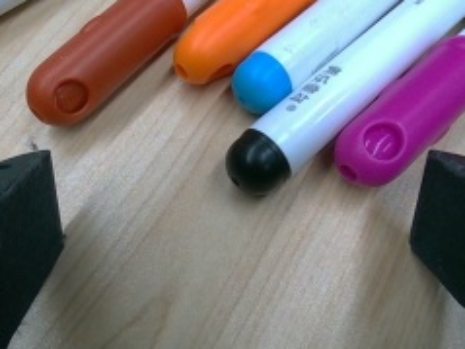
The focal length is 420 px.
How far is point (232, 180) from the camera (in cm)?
9.8
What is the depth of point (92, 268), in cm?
9.6
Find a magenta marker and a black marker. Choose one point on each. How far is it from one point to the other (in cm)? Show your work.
Magenta marker: at (419, 110), depth ≈ 9.5 cm
Black marker: at (255, 158), depth ≈ 9.3 cm
Difference in the image plane ≈ 3.9 cm
Depth difference = 9.5 - 9.3 = 0.2 cm
Straight-line distance = √(difference in the image plane² + depth difference²) = √(3.9² + 0.2²) = 3.9 cm
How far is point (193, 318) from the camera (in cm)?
9.2
